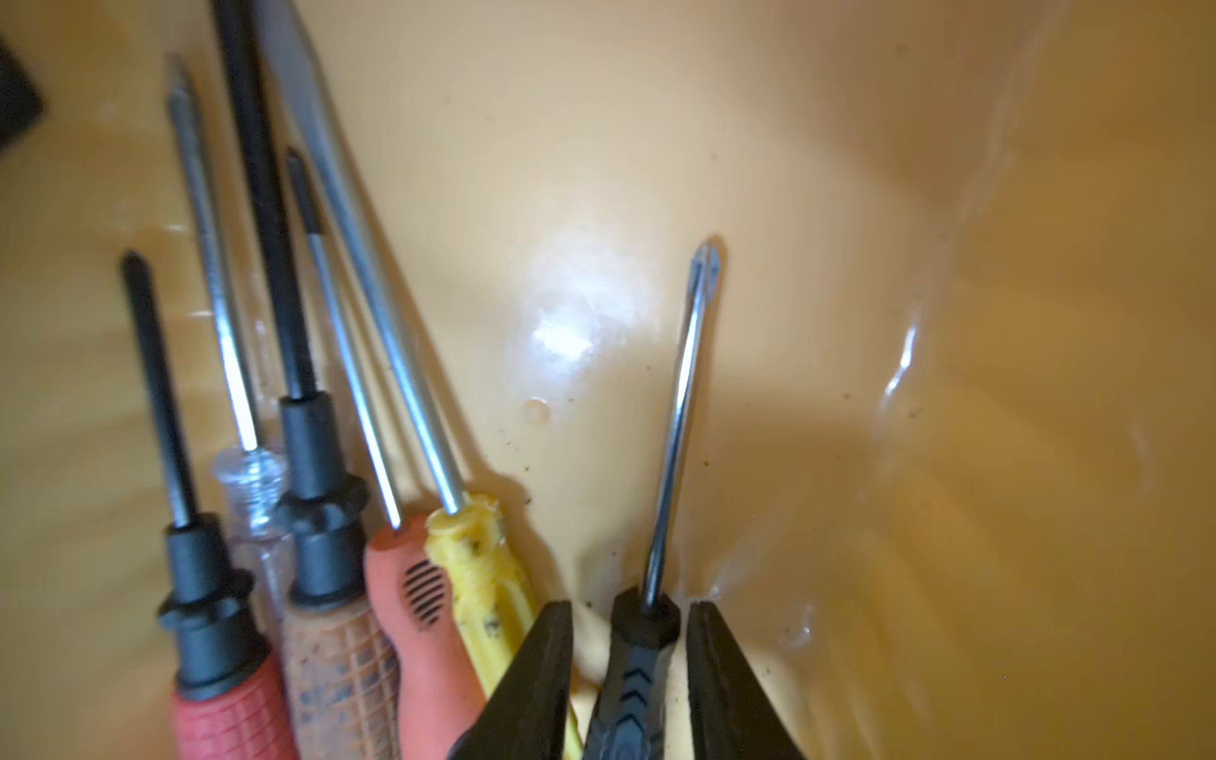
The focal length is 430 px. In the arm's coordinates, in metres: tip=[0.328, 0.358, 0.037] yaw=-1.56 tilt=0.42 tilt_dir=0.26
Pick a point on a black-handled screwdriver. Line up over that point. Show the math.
Black-handled screwdriver: pixel (634, 677)
Spot straight below the gripper: (619, 611)
Gap right in the picture ≈ 0.004 m
Gap up in the picture ≈ -0.012 m
Picture right, in the arm's axes = (cos(yaw), sin(yaw)) = (cos(-1.56), sin(-1.56)) = (0.011, -1.000)
Picture up, in the arm's axes = (-sin(yaw), cos(yaw)) = (1.000, 0.011)
Move = gap right * picture right + gap up * picture up = 0.004 * (0.011, -1.000) + (-0.012) * (1.000, 0.011) = (-0.012, -0.004) m
Target = tip + move = (0.328, 0.358) + (-0.012, -0.004) = (0.316, 0.354) m
Distance to move = sqrt((-0.012)^2 + (-0.004)^2) = 0.013 m
Lined up before the move (within 0.02 m)? 0.013 < 0.02, so yes
